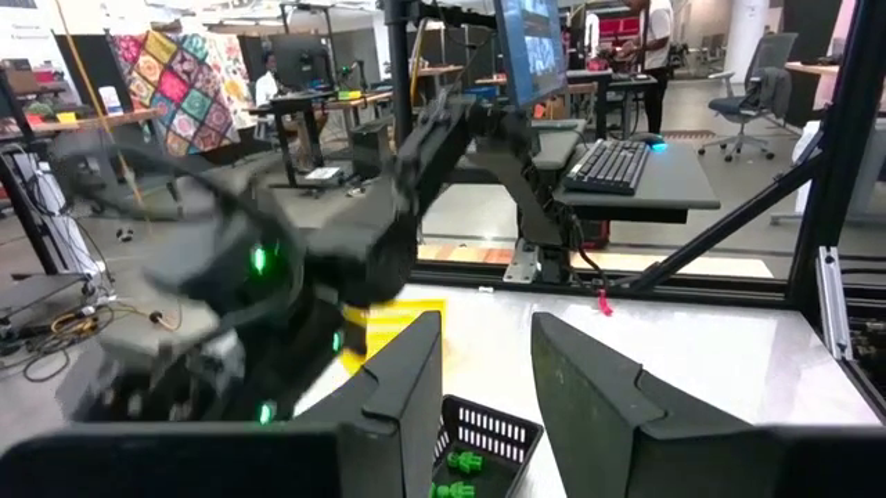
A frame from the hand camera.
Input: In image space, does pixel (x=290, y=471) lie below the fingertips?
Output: Yes.
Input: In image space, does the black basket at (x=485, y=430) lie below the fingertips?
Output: Yes.
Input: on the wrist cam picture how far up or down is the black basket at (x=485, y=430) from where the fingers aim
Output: Down by 10.8 inches.
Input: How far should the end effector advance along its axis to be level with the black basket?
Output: 10.9 inches.
